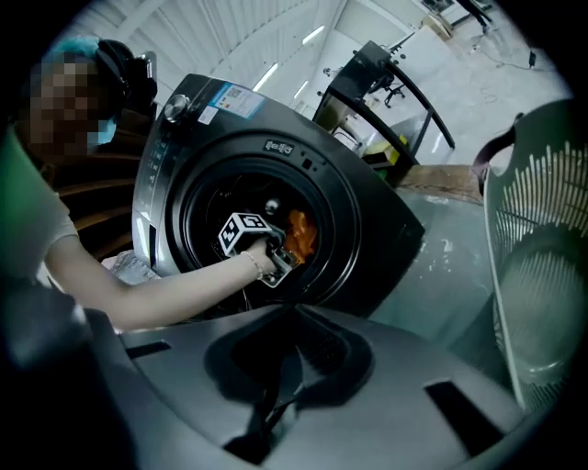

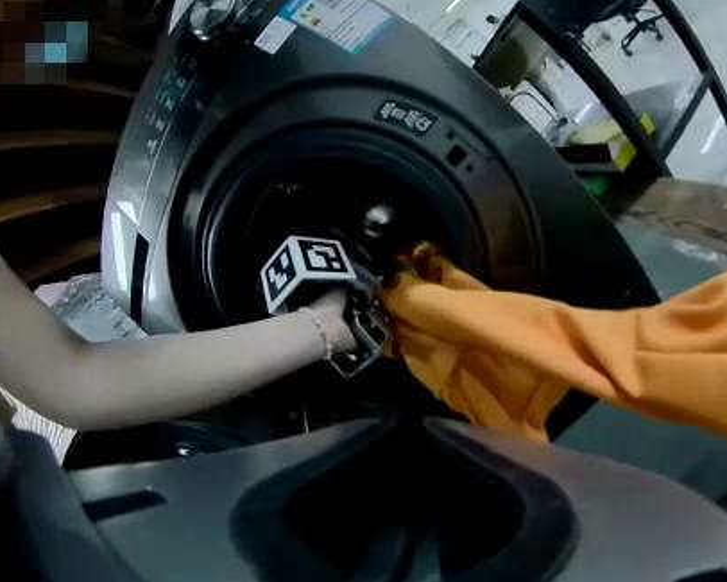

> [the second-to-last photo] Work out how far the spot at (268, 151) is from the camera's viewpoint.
That's 24.8 cm.
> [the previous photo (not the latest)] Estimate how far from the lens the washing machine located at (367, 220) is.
Close to 31.3 cm.
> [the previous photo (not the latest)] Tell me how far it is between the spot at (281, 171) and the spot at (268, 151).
I get 4.7 cm.
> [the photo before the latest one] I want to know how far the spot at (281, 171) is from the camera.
Estimated at 26.9 cm.
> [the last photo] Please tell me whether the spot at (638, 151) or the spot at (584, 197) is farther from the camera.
It would be the spot at (638, 151).
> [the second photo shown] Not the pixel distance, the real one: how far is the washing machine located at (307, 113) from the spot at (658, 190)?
About 78.1 cm apart.
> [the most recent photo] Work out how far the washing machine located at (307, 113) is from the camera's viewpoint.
About 25.4 cm from the camera.
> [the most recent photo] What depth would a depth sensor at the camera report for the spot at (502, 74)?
Roughly 68.9 cm.
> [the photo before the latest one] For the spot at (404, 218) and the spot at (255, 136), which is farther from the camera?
The spot at (404, 218) is further.
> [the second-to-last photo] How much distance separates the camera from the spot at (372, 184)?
The depth is 28.7 cm.
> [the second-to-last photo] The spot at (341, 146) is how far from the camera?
25.3 cm from the camera.
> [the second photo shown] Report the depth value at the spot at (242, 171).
Roughly 29.3 cm.
